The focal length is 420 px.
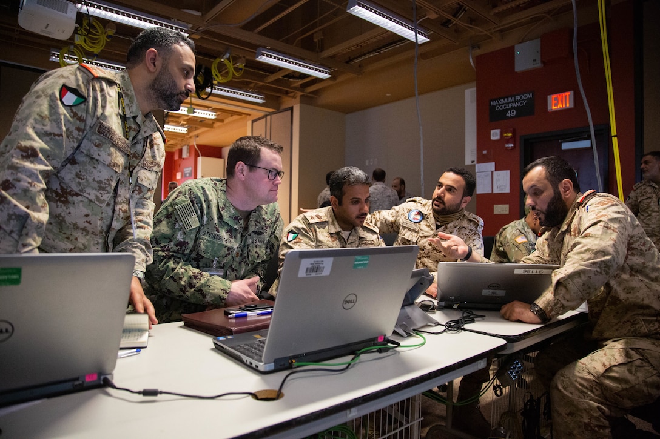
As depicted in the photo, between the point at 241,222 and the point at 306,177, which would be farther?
the point at 306,177

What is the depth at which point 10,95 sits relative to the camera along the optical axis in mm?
5469

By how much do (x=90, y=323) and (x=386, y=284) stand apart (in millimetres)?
669

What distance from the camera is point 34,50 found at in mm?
6102

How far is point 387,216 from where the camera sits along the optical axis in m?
2.92

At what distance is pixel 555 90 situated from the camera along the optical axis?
174 inches

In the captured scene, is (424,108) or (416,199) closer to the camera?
(416,199)

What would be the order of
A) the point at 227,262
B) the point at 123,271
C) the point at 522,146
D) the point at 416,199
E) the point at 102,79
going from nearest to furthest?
the point at 123,271 < the point at 102,79 < the point at 227,262 < the point at 416,199 < the point at 522,146

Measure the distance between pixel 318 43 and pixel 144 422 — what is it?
631 centimetres

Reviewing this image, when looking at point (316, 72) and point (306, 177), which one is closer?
point (316, 72)

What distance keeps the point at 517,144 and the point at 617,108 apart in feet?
3.25

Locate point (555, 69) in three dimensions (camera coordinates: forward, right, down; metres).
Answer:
(4.43, 2.41, -1.59)

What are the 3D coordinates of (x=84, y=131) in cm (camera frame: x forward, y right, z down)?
(129, -76, -27)

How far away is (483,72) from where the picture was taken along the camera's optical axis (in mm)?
5070

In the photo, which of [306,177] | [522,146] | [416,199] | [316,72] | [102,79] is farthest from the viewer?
[306,177]

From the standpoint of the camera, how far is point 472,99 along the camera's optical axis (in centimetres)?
552

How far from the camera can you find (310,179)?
796 cm

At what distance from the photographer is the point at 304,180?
7.88m

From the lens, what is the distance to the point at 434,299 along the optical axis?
196 cm

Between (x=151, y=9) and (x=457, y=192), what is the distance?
407cm

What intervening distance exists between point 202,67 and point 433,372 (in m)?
6.03

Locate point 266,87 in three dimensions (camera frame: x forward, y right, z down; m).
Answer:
(7.90, -1.20, -2.51)

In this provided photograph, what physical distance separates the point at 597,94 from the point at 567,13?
1.01m
